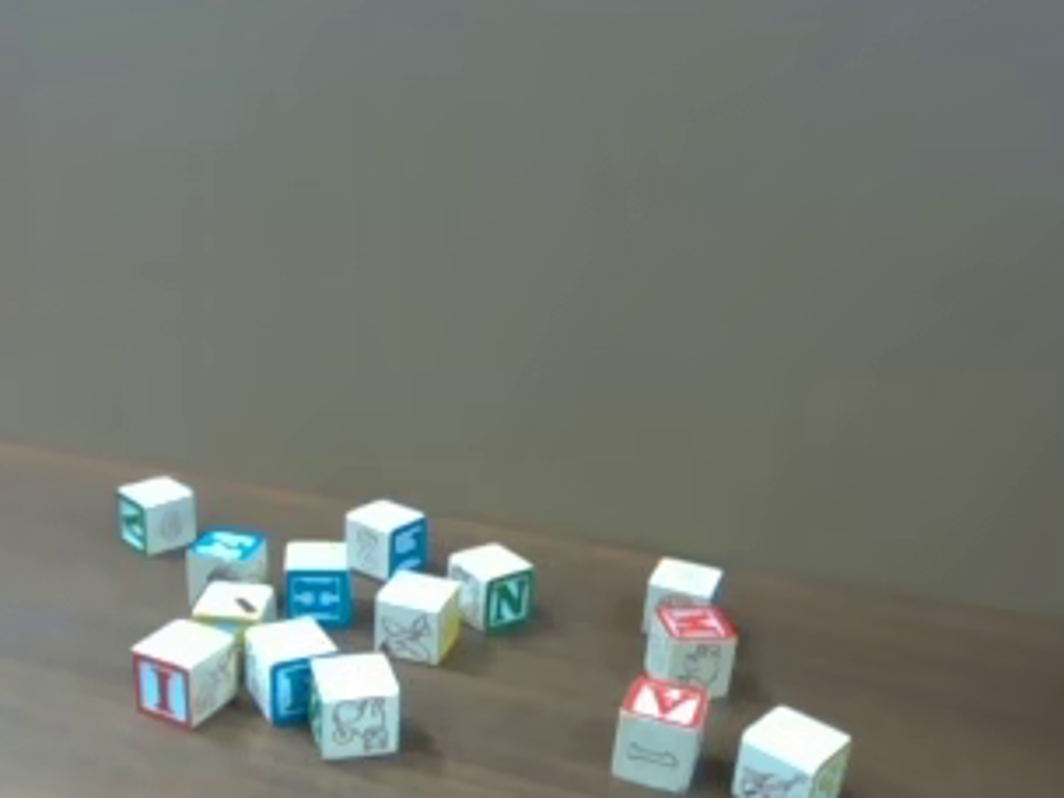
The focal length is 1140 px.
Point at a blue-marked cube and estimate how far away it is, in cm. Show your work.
Position in the image: (295, 642)
Opposite edges: (290, 621), (290, 722)
Span in the image = 722 - 621 = 101 px
True span ≈ 4.1 cm
Depth = focal length * true span / span in the image = 1140 * 4.1 / 101 = 46.3 cm
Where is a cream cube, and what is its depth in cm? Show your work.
Position in the image: (792, 761)
Opposite edges: (743, 745), (839, 788)
Span in the image = sqrt((839 - 743)^2 + (788 - 745)^2) = 105 px
True span ≈ 3.8 cm
Depth = focal length * true span / span in the image = 1140 * 3.8 / 105 = 41.3 cm
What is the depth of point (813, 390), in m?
0.572
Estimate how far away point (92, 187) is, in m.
0.653
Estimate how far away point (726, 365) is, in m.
0.581
